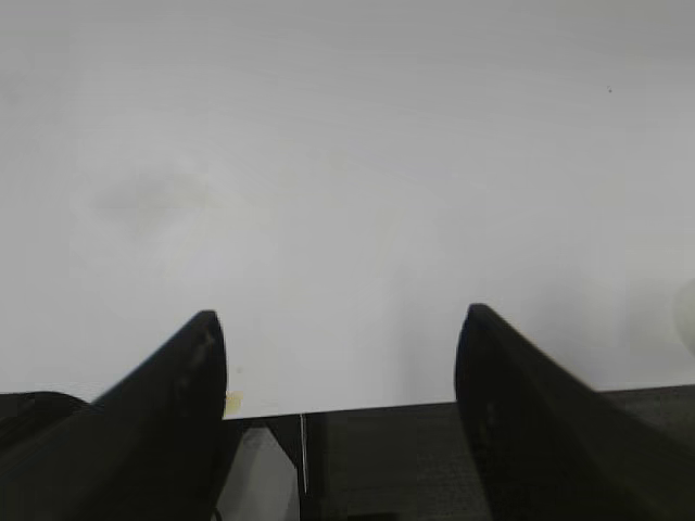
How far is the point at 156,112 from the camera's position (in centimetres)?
32.8

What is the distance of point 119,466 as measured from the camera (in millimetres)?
63

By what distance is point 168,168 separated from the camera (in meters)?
0.33

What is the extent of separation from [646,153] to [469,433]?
11.48 inches

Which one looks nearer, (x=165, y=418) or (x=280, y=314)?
(x=165, y=418)

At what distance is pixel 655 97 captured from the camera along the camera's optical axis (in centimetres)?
33.9

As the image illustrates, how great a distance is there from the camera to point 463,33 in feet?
1.11

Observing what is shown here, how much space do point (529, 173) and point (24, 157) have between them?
0.31 m

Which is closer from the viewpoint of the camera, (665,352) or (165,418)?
(165,418)

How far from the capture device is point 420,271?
32.9 cm

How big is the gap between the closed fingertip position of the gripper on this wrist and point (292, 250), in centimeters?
21.0

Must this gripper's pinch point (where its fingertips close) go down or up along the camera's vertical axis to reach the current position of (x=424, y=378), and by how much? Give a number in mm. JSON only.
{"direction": "down", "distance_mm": 59}

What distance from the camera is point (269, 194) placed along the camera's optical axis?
32.8 centimetres

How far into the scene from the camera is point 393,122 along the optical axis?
333mm

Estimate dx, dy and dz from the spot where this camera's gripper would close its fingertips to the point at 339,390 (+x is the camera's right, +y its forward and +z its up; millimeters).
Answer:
(-5, 203, -65)

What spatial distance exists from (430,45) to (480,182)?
0.302 ft

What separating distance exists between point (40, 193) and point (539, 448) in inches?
12.95

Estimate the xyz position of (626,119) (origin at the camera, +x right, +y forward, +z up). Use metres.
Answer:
(0.174, 0.338, 0.076)

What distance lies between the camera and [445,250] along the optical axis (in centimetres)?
33.0

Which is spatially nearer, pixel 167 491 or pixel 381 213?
pixel 167 491

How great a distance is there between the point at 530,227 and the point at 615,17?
14.4 centimetres

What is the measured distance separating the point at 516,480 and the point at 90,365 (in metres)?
0.29

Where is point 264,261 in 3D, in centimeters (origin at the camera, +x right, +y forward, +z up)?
(-5.2, 32.6, -1.2)

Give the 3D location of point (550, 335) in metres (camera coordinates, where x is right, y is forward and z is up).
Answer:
(0.123, 0.330, -0.059)

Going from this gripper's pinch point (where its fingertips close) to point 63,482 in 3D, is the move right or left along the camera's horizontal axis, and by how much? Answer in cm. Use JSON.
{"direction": "left", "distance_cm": 3.0}
